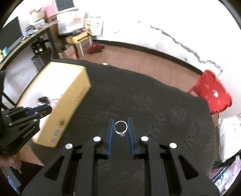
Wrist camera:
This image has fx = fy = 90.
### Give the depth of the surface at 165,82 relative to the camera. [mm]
1071 mm.

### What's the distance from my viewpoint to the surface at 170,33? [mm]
961 mm.

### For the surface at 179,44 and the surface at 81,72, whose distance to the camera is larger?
The surface at 179,44.

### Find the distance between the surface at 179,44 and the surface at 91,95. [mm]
1464 mm.

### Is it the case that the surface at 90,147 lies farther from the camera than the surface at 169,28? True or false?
False.

